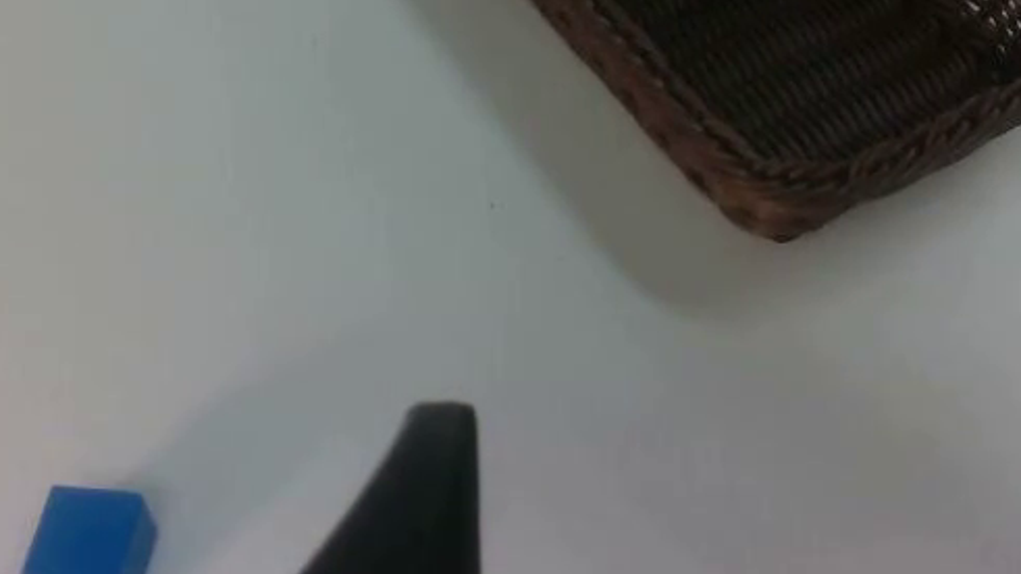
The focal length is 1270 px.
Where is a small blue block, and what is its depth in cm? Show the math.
Position in the image: (94, 541)
Edge pixels: (35, 534), (147, 567)
Span in the image = √((147 − 35)² + (567 − 534)²) = 117 px
Real span ≈ 3.5 cm
Depth = focal length × real span / span in the image = 1270 × 3.5 / 117 = 38.0 cm
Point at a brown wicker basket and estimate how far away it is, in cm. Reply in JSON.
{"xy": [915, 9], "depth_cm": 54.8}
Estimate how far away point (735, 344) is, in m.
0.453
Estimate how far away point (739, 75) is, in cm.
52.1
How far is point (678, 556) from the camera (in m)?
0.404
